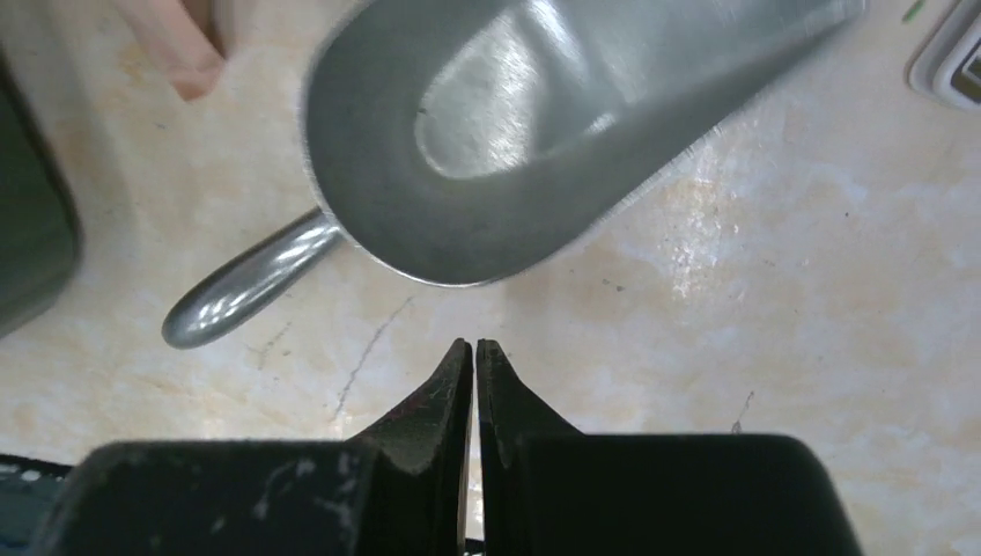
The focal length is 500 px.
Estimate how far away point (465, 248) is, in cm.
15.6
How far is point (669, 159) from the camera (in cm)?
15.2
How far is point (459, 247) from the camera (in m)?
0.156
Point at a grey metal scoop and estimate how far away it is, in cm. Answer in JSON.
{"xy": [499, 110], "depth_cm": 15.8}
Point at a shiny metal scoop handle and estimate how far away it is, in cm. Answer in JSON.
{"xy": [243, 286], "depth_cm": 16.5}
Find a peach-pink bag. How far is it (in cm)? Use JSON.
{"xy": [175, 31], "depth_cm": 15.5}
